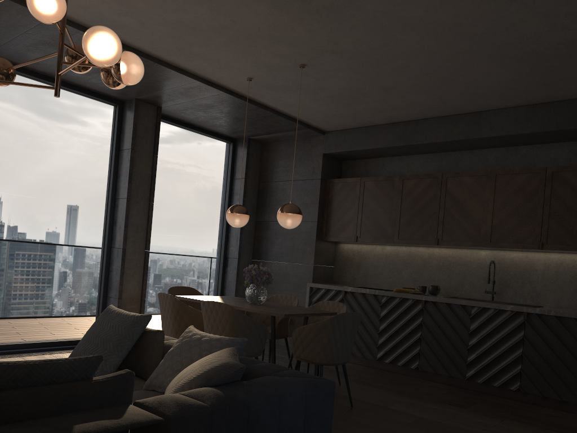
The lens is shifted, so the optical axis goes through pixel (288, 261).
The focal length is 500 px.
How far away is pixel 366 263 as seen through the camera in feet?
22.7

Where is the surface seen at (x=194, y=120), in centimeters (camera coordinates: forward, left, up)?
(673, 127, 191)

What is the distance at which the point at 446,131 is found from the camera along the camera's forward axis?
18.9ft

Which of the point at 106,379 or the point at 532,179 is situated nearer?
the point at 106,379

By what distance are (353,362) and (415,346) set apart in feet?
2.90

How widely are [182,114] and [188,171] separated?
32.9 inches

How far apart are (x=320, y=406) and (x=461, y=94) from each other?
3860mm

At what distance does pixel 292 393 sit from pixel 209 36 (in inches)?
126

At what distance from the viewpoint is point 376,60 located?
14.5ft

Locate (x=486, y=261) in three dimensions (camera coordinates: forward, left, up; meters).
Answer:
(5.86, -2.33, 0.01)

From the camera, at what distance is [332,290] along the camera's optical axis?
6577 mm

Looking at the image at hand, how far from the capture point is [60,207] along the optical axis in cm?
564

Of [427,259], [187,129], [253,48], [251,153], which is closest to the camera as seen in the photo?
[253,48]

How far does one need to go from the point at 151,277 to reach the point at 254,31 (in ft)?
11.9

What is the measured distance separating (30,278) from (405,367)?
4.35m

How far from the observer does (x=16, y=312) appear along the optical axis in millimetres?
5345

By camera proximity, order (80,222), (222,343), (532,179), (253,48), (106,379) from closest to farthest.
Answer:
1. (106,379)
2. (222,343)
3. (253,48)
4. (532,179)
5. (80,222)

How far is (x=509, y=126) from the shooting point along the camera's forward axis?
531 centimetres

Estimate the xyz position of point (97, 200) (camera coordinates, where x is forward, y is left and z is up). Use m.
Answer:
(5.97, 2.30, 0.73)

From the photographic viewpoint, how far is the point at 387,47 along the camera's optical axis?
416 centimetres

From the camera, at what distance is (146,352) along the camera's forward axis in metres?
3.20

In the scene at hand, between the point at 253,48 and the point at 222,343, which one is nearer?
the point at 222,343

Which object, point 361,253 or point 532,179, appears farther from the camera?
point 361,253
